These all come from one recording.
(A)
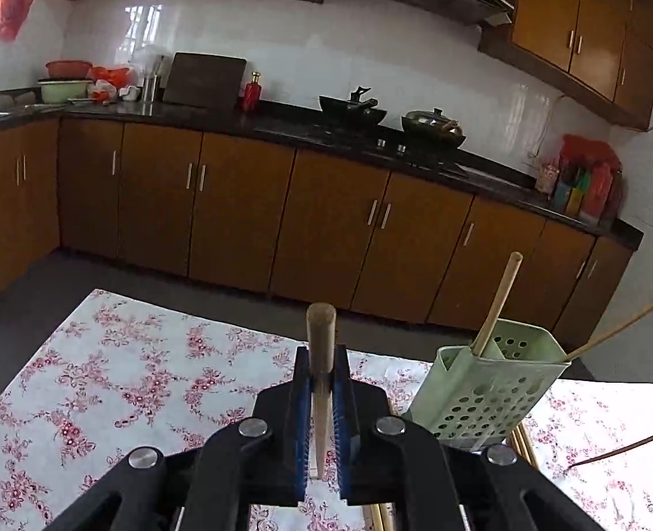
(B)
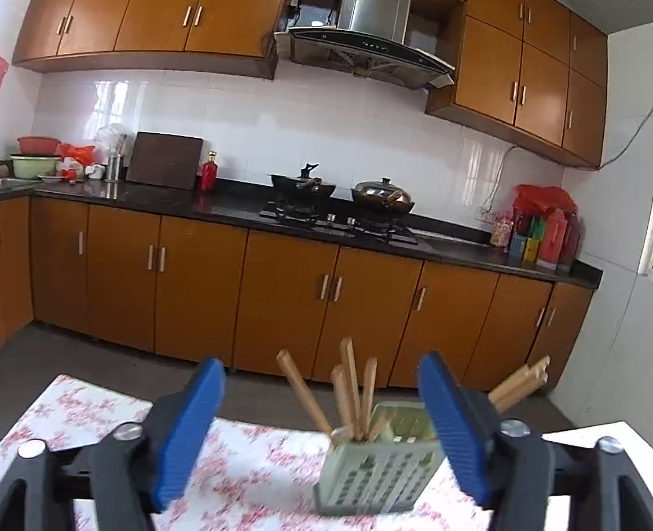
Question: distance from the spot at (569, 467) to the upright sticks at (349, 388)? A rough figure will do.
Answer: approx 21 cm

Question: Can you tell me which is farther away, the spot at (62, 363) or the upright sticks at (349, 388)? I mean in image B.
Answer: Looks like the spot at (62, 363).

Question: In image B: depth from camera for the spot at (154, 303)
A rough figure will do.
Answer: That's 144 cm.

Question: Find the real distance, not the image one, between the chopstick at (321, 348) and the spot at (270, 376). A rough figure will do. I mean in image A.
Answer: I get 30 cm.

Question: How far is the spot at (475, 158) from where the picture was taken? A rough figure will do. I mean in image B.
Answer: Looks like 196 cm.

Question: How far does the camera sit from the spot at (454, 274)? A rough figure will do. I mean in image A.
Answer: I'd say 153 cm.

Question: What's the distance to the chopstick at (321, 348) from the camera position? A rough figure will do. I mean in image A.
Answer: 10 cm or so.

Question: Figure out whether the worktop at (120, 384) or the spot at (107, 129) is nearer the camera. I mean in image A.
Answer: The worktop at (120, 384), I think.

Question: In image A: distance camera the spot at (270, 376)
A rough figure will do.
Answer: Close to 38 cm.

